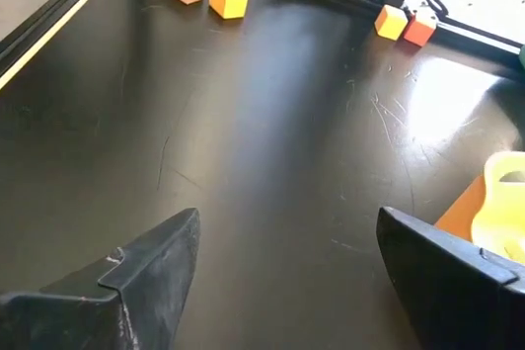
Prompt: how about the orange-yellow block @ <391, 22>, up or down from the tool axis in the gripper cam?
Response: Up.

Prompt: Should the jaws be shifted right to match up with the orange-yellow block @ <391, 22>? Return a boolean.
Response: True

Prompt: How far should I advance the hand so its fingertips are level with the orange-yellow block @ <391, 22>? A rough figure will do. Don't use digits.
Response: Three hundred eighty-six millimetres.

